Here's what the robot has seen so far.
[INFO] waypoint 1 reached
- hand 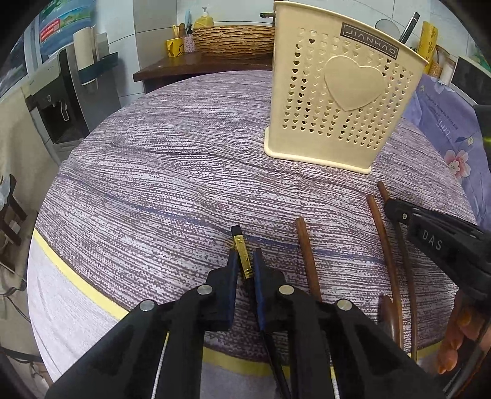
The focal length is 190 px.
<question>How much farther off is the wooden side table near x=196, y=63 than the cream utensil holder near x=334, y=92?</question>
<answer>around 377 mm</answer>
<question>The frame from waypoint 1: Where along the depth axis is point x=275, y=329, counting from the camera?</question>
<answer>around 67 mm</answer>
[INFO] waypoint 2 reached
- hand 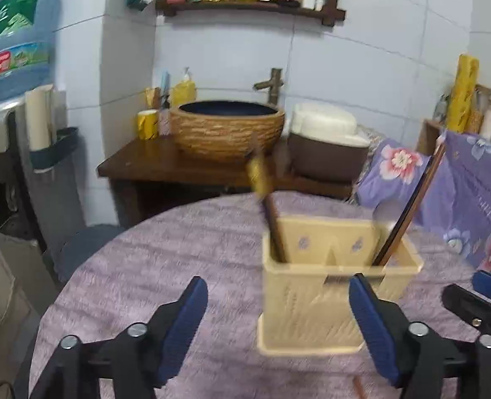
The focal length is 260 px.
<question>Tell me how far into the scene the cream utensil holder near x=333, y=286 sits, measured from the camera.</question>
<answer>around 195 mm</answer>
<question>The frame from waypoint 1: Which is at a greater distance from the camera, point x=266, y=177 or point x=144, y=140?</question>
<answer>point x=144, y=140</answer>
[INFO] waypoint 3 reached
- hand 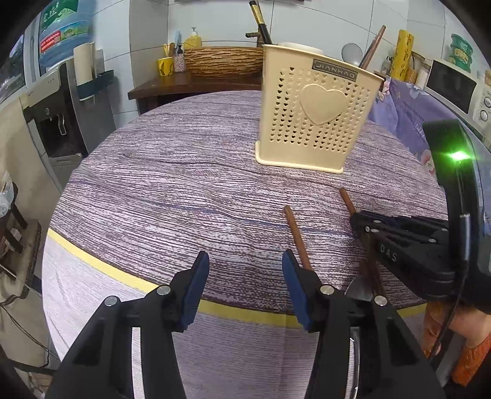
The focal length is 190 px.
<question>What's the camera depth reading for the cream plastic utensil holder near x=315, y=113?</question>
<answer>around 185 mm</answer>
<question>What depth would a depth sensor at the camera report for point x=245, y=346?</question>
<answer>around 111 mm</answer>
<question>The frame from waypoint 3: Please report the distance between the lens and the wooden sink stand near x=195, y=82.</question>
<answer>around 585 mm</answer>
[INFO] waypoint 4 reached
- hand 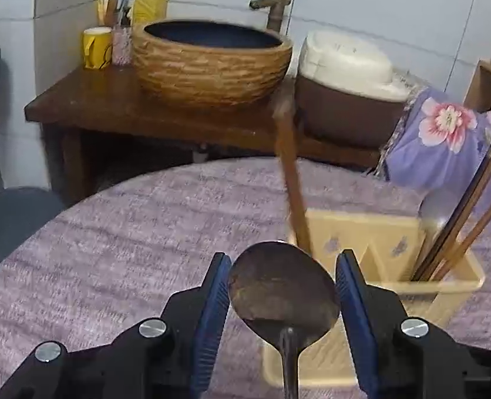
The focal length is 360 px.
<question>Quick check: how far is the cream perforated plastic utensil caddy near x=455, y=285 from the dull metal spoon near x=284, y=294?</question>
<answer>around 156 mm</answer>
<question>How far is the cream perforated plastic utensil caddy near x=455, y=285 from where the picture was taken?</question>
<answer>around 210 mm</answer>
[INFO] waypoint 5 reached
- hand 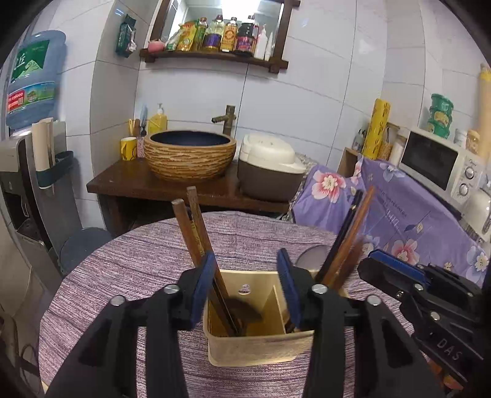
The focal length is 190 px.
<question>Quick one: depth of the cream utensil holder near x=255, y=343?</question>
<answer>around 124 mm</answer>
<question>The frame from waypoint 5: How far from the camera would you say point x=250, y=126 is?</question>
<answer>around 959 mm</answer>
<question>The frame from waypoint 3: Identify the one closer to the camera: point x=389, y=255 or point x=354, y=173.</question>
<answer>point x=389, y=255</answer>
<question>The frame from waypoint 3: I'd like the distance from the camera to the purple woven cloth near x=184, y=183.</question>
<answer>around 209 mm</answer>
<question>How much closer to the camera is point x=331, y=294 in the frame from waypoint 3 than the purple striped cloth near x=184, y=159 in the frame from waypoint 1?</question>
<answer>115 mm</answer>
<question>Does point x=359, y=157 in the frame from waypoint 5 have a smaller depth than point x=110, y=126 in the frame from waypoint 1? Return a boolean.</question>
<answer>false</answer>
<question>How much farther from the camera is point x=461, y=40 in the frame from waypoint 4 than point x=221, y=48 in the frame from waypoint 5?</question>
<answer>325 mm</answer>
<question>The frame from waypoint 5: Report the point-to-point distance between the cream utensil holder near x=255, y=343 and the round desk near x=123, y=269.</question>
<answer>around 300 mm</answer>
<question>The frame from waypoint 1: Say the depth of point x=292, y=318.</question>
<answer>around 63 mm</answer>
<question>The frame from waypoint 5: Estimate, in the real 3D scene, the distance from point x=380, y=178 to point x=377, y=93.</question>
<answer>around 673 mm</answer>
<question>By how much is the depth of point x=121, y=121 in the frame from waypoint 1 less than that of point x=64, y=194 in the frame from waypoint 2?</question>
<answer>518 mm</answer>
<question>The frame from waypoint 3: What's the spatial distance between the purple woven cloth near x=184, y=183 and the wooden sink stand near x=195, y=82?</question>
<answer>around 593 mm</answer>
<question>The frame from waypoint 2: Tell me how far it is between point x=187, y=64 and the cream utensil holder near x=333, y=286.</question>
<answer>around 1080 mm</answer>
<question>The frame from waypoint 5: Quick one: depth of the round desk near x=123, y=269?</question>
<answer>around 294 mm</answer>
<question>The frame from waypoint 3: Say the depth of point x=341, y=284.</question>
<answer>around 146 mm</answer>
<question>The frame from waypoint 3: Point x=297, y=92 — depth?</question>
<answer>around 170 mm</answer>
